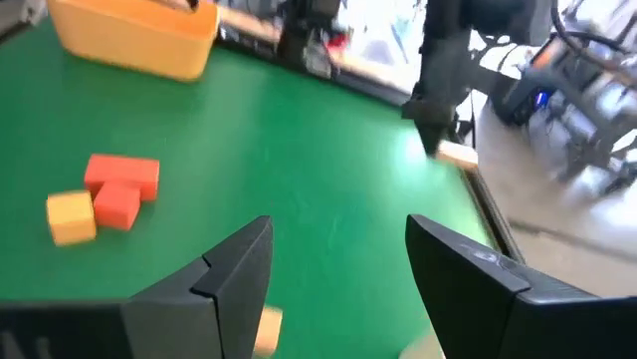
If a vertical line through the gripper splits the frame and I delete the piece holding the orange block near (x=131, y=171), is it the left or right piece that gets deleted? left
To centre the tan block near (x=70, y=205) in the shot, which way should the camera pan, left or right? left
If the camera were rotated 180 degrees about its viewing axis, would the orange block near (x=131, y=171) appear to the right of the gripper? yes
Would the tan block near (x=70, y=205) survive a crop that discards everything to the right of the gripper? yes
